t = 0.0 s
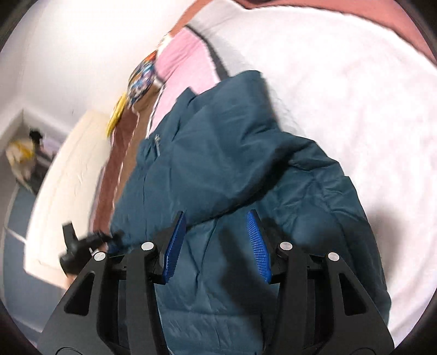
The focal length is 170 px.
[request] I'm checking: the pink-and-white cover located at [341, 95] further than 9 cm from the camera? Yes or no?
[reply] Yes.
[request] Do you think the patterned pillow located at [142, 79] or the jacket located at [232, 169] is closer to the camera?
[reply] The jacket.
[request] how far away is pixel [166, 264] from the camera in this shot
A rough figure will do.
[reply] Approx. 7 cm.
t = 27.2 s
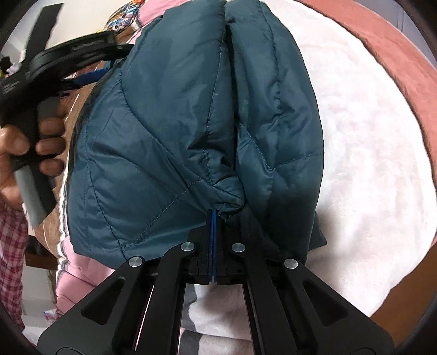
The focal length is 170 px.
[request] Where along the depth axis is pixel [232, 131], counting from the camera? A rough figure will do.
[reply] Approx. 10 cm.
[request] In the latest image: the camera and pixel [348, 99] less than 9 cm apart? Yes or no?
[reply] No.
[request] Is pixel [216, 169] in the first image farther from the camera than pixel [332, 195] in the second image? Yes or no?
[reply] Yes.
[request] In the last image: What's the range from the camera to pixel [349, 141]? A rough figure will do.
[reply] Approx. 11 cm.
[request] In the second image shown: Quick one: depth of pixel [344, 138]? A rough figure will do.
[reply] Approx. 11 cm.
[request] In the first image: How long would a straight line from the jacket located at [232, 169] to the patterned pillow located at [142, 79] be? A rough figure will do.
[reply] Approx. 116 cm.
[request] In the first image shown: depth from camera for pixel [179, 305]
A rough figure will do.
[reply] Approx. 16 cm.
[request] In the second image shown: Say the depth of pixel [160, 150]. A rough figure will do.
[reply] Approx. 11 cm.
